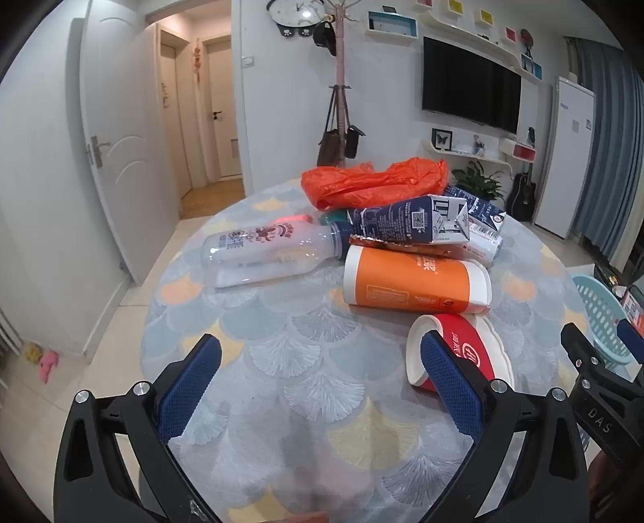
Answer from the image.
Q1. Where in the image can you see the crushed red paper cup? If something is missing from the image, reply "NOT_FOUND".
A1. (463,346)

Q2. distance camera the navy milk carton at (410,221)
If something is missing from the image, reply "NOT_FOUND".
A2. 18.6 cm

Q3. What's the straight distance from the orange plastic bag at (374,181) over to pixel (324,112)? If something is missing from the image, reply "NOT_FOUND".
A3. 148.6 cm

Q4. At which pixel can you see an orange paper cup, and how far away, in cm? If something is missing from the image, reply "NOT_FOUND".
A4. (418,285), 17.4 cm

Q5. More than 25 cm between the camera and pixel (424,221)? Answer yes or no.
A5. no

